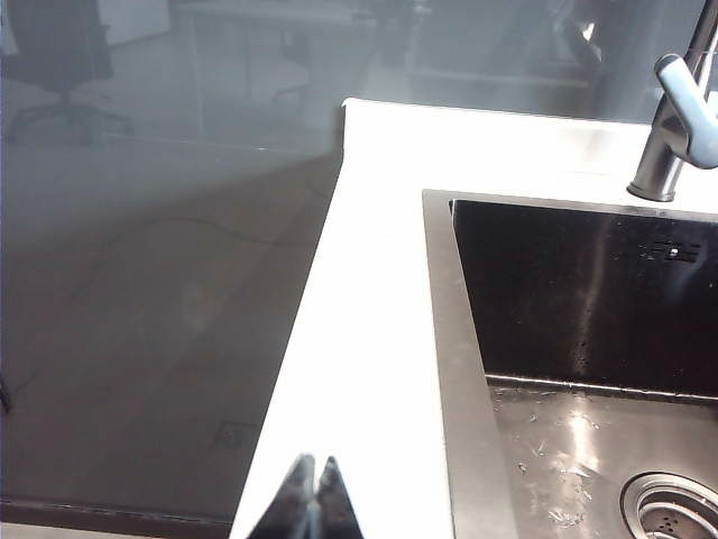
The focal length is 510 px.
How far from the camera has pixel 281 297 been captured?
707 mm

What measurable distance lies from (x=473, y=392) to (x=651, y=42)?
0.50 m

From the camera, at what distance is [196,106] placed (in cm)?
58.9

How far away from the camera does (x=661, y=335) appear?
527 mm

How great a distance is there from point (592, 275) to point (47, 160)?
2.085 feet

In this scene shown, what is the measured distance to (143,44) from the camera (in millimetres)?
560

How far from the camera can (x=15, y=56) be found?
0.57 m

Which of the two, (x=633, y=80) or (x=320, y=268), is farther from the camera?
(x=633, y=80)

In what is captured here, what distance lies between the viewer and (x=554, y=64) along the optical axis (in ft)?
1.85

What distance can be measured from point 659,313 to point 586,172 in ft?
0.59

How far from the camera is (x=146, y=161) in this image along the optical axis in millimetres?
620

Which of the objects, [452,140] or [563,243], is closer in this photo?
[563,243]

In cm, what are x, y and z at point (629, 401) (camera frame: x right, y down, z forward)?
(27.9, 14.0, 54.7)

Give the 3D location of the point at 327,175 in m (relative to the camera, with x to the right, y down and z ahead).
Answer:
(-0.051, -0.117, 0.624)

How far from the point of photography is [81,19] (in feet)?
1.80

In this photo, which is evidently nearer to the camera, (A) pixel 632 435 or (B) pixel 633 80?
(A) pixel 632 435

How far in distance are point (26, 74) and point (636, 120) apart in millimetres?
695
